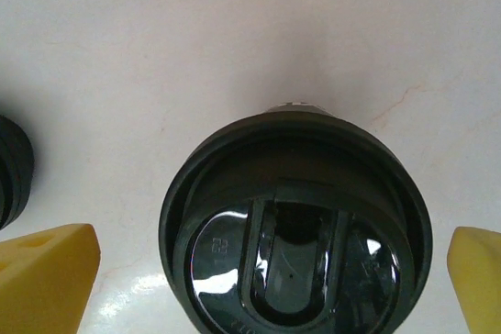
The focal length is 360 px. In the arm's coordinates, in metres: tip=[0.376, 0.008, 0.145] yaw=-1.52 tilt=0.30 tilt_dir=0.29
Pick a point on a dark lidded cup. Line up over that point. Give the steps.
Dark lidded cup: pixel (294, 248)
Spot straight below the gripper: (274, 238)
Gap right in the image ≈ 0.005 m
Gap up in the image ≈ -0.002 m
Image right, in the arm's axes = (cos(yaw), sin(yaw)) = (cos(-1.52), sin(-1.52)) = (0.051, -0.999)
Image up, in the arm's axes = (-sin(yaw), cos(yaw)) = (0.999, 0.051)
Move = gap right * image right + gap up * image up = 0.005 * (0.051, -0.999) + (-0.002) * (0.999, 0.051) = (-0.002, -0.005) m
New position = tip + move = (0.376, 0.008) + (-0.002, -0.005) = (0.374, 0.003) m
Length of the move = sqrt((-0.002)^2 + (-0.005)^2) = 0.005 m
Already lined up (within 0.02 m)? 0.005 < 0.02, so yes
